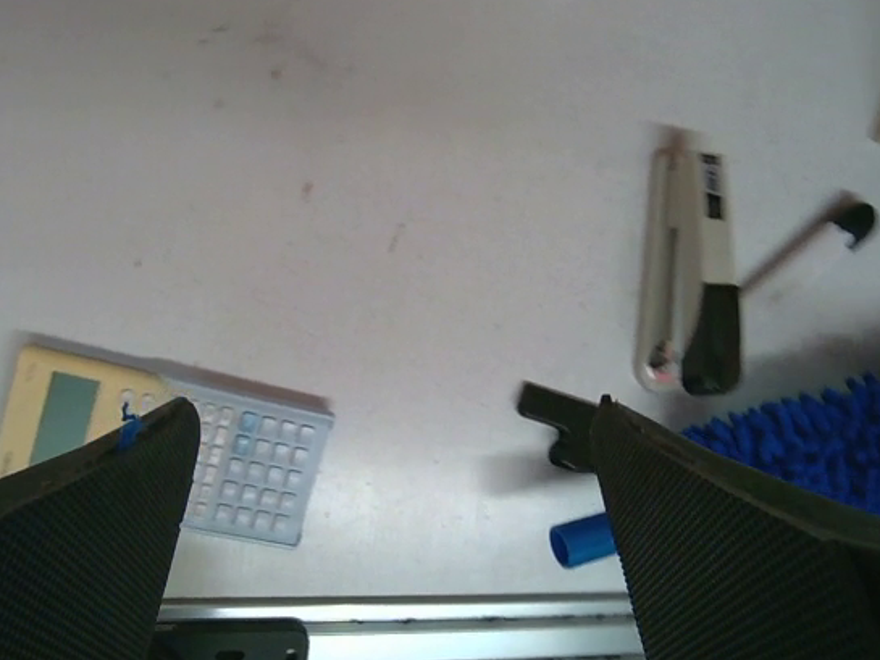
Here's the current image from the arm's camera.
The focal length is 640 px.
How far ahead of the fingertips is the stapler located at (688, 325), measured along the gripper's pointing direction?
About 16.2 cm along the axis.
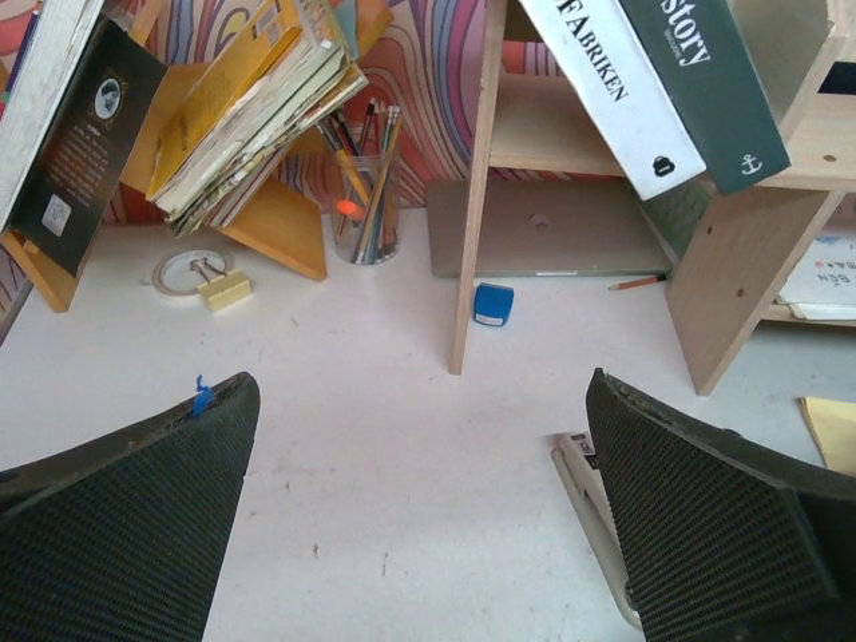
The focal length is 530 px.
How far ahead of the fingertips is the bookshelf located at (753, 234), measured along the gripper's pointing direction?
About 26.2 cm along the axis.
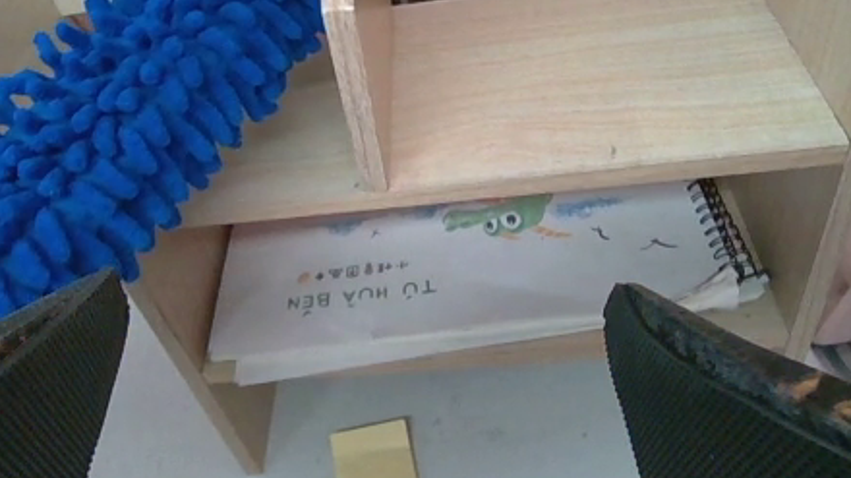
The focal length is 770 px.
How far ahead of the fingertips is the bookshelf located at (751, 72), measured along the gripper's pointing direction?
About 17.4 cm along the axis.
